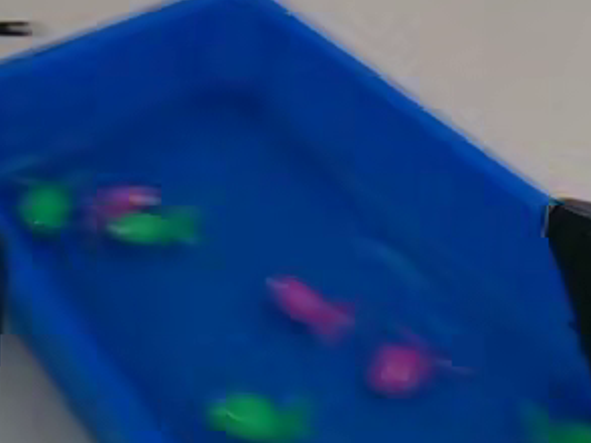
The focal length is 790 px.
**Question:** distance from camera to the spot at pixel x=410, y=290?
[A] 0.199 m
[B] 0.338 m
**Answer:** [B]

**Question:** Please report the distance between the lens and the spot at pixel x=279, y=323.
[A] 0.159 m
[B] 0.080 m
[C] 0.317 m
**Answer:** [C]

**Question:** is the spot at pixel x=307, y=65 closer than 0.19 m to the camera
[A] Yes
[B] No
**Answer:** [B]

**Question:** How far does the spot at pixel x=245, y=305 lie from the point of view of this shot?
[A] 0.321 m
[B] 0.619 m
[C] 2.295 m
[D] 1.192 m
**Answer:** [A]

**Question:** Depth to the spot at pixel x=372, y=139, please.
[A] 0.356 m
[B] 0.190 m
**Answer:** [A]

